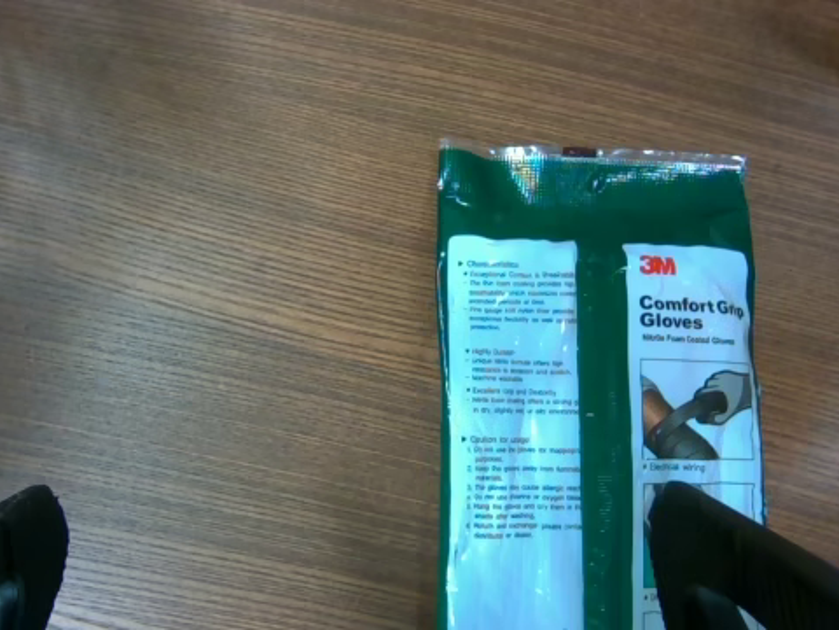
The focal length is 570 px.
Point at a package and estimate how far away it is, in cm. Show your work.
Position in the image: (602, 401)
Opposite edges: (445, 386), (756, 384)
Size in the image = √((756 - 445)² + (386 - 384)²) = 311 px
Real size ≈ 12.8 cm
Depth = focal length · real size / size in the image = 570 · 12.8 / 311 = 23.5 cm
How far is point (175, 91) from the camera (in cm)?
24.5
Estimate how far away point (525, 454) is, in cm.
21.7
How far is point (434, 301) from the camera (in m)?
0.24
